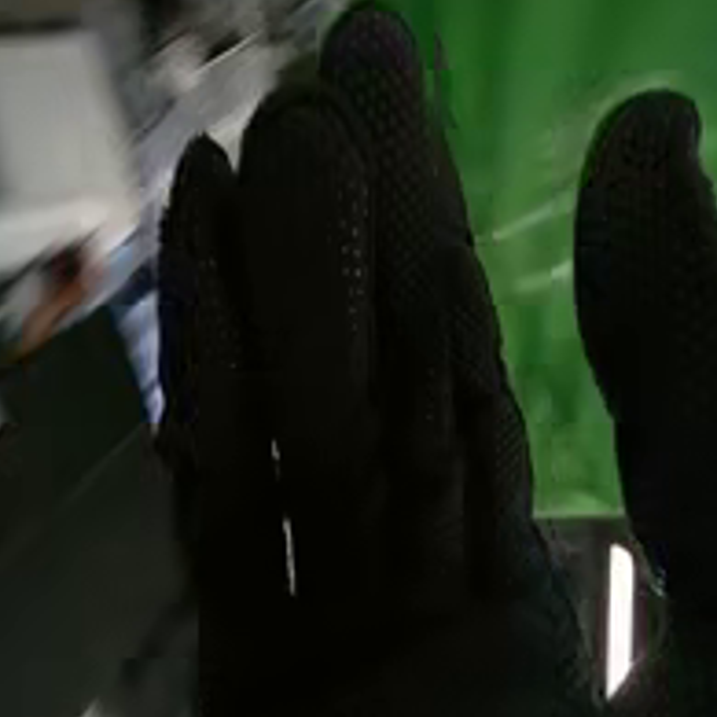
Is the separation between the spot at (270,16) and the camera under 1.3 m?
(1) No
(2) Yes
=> (1) No
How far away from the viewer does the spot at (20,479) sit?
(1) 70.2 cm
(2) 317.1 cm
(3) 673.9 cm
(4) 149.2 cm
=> (1) 70.2 cm
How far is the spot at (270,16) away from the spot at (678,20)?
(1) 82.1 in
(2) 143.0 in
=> (1) 82.1 in
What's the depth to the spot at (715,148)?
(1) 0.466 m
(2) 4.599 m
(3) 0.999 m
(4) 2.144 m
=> (3) 0.999 m
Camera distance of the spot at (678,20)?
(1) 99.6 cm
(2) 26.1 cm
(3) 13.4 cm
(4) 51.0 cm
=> (1) 99.6 cm
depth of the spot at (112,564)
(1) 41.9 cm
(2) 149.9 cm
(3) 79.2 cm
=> (3) 79.2 cm
